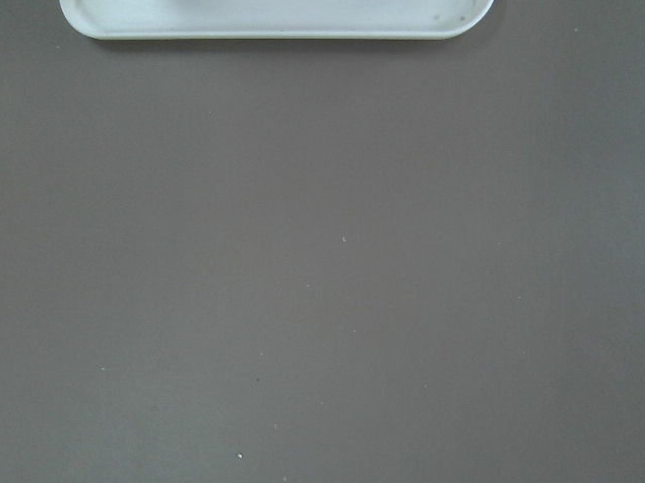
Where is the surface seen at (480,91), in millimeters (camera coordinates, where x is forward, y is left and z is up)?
(276, -92, 87)

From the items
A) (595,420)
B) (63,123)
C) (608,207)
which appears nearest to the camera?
(608,207)

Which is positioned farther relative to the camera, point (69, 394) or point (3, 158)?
point (69, 394)

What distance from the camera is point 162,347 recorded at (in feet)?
1.140

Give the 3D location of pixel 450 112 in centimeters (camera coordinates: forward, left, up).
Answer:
(28.1, -7.6, 7.7)

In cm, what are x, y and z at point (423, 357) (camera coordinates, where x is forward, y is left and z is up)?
(31.5, -6.7, -7.8)

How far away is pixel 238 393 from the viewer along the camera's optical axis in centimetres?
34.4

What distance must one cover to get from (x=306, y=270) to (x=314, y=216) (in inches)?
1.46

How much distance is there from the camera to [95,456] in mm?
379

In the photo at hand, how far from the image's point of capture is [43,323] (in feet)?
1.185

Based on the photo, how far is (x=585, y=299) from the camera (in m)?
0.289

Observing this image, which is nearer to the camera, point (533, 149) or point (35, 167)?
point (533, 149)

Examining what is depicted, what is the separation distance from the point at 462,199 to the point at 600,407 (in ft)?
0.531

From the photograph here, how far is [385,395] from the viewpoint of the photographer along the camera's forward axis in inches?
12.78

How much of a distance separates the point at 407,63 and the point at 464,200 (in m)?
0.089

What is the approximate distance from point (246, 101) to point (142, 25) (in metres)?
0.080

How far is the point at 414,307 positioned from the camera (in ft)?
1.012

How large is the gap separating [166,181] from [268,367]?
0.148 m

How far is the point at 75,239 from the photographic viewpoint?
1.121 ft

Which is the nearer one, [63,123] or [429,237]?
[429,237]

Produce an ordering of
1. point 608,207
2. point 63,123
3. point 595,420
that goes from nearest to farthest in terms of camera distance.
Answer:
1. point 608,207
2. point 595,420
3. point 63,123

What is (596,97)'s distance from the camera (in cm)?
26.6

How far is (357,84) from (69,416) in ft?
1.101
